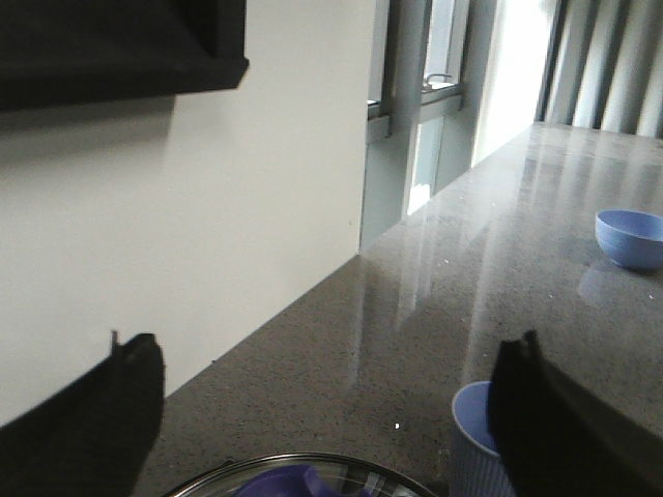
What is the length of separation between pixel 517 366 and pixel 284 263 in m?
0.564

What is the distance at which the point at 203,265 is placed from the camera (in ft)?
1.686

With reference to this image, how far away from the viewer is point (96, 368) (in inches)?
3.58

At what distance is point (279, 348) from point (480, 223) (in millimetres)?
597

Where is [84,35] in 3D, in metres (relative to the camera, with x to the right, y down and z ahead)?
(-0.143, -0.111, 0.298)

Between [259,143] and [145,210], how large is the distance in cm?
15.9

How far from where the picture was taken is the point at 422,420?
51.6 cm

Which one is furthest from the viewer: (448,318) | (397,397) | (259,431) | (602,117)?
(602,117)

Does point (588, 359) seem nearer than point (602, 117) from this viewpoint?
Yes

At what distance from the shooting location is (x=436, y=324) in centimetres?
68.0

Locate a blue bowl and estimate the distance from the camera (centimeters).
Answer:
(630, 237), 83.2 centimeters

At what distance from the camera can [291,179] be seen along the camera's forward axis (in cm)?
62.1

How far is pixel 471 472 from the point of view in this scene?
366 mm

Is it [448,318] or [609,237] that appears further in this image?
[609,237]

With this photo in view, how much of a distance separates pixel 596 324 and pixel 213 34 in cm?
62.4

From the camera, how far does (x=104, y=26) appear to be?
0.312 meters

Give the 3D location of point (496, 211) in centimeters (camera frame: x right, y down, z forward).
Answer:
(36.1, -3.6, 112.1)

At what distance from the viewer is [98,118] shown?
1.215 feet
